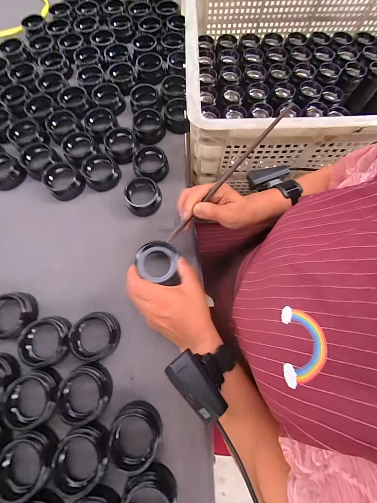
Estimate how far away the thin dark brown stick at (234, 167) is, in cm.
32.6
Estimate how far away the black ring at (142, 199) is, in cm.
42.6
